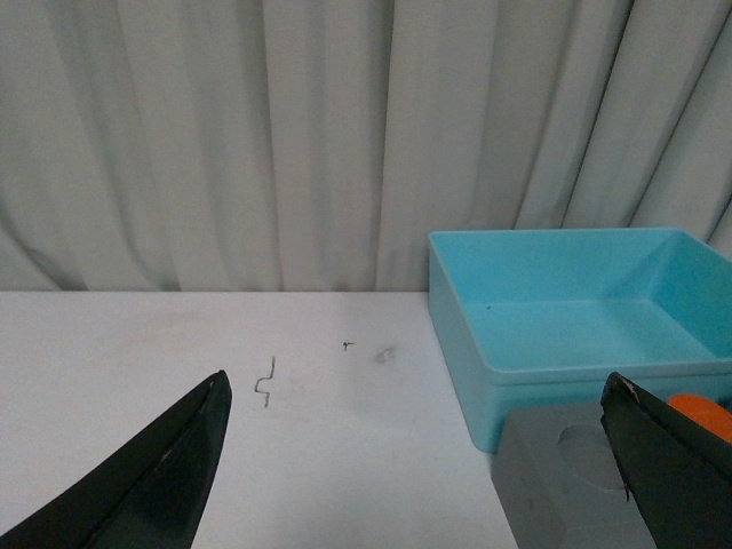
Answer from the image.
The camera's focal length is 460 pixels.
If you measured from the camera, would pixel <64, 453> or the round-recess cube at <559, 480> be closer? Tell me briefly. The round-recess cube at <559, 480> is closer to the camera.
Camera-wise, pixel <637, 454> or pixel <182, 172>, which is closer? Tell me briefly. Pixel <637, 454>, I think.
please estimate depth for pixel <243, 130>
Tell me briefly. I'd say 47.7 cm.
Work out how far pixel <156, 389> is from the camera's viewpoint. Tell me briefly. 45.2 cm from the camera.
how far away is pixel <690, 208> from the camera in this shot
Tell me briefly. Roughly 54.8 cm.
